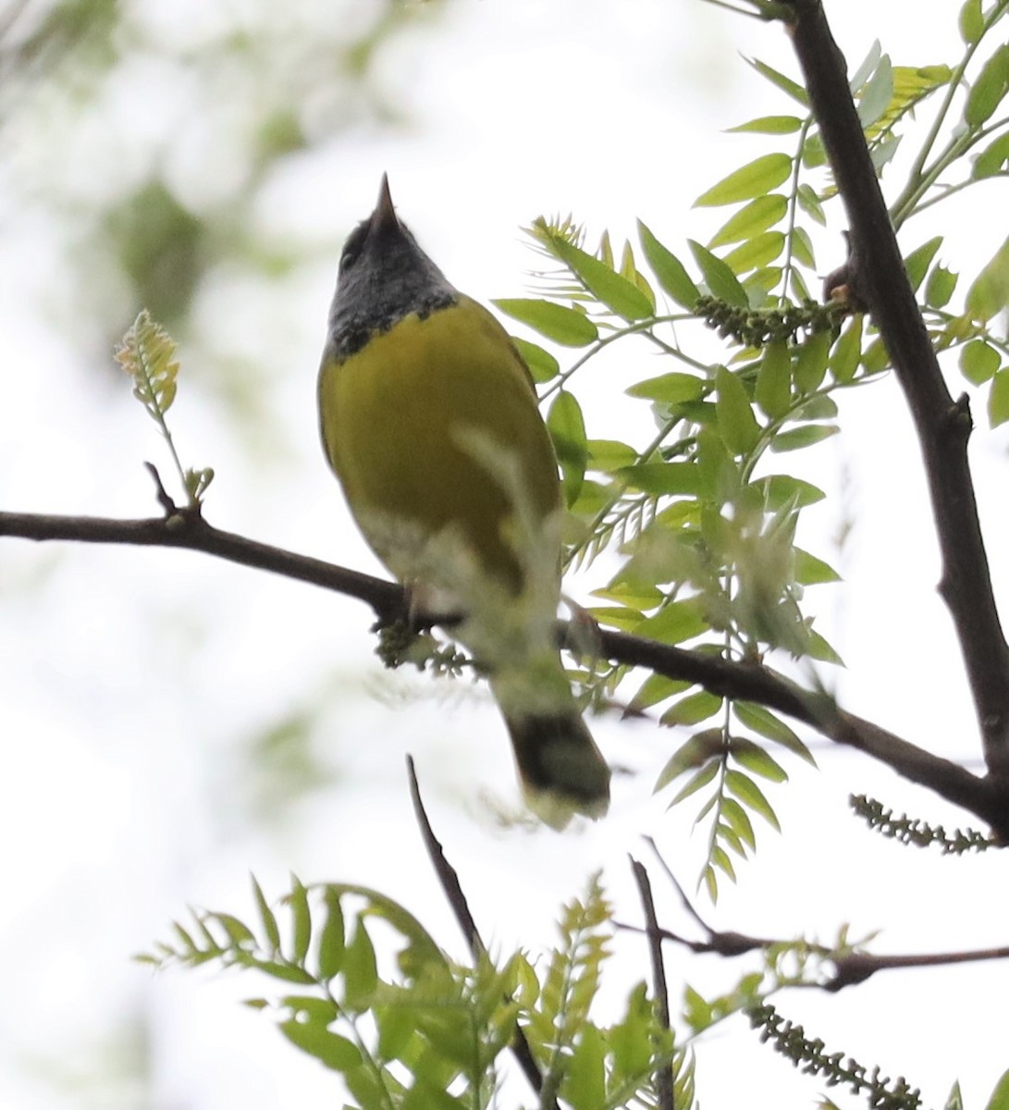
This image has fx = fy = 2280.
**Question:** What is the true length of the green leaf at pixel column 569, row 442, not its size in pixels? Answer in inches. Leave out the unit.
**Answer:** 0.8

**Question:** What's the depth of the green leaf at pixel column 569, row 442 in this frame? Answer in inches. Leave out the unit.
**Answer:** 15.4

